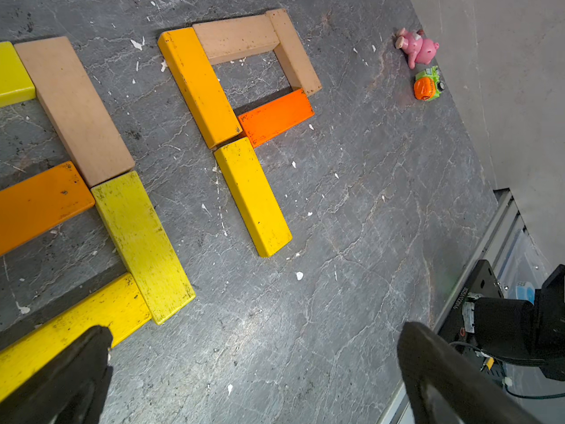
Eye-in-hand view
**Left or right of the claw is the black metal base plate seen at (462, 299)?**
right

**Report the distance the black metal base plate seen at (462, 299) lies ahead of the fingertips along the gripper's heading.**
approx. 21.8cm

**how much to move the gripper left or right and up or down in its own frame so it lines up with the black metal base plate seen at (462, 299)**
27.0cm right / 22.0cm down

